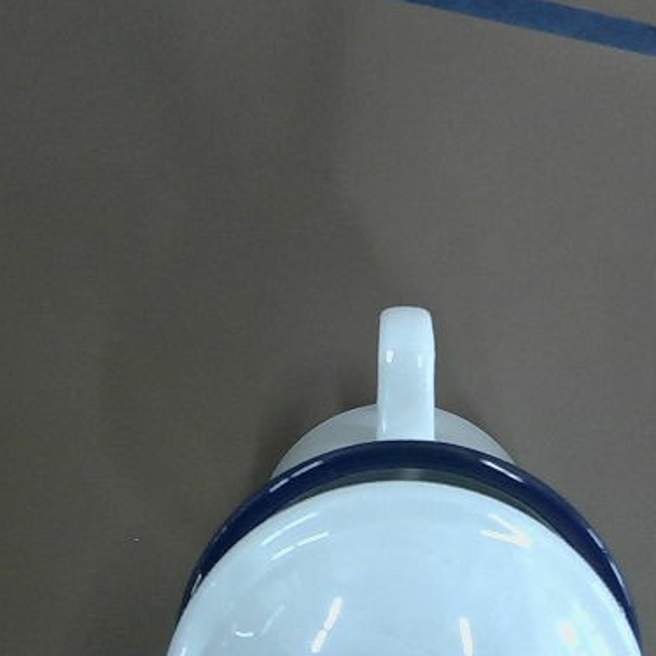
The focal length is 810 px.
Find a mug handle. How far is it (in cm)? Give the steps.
Location: (404, 399)
Endpoints: (378, 373), (432, 373)
Size in pixels = 432 - 378 = 54 px
Actual size ≈ 1.4 cm
Depth = focal length · actual size / size in pixels = 810 · 1.4 / 54 = 21.0 cm
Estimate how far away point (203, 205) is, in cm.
27.8
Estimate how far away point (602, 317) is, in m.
0.277
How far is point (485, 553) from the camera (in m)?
0.159
